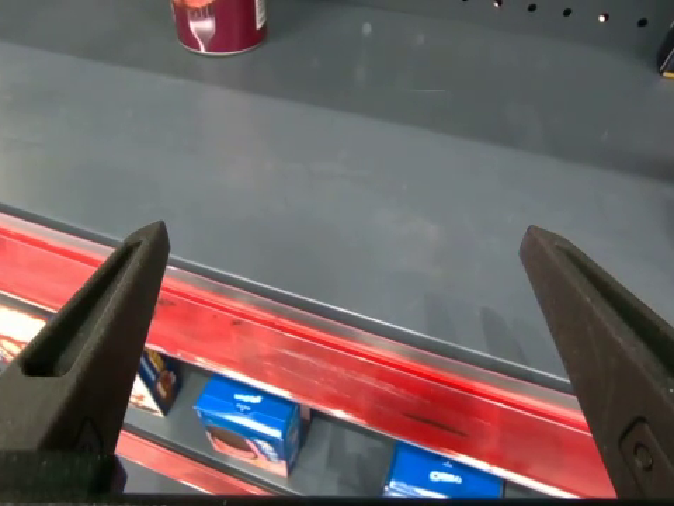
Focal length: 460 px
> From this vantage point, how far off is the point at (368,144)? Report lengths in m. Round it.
0.24 metres
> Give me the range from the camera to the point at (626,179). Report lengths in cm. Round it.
23 centimetres
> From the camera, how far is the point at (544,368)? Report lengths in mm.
166 millimetres
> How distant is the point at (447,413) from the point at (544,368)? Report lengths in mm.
38 millimetres
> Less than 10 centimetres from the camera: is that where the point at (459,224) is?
nope
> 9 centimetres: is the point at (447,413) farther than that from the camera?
yep
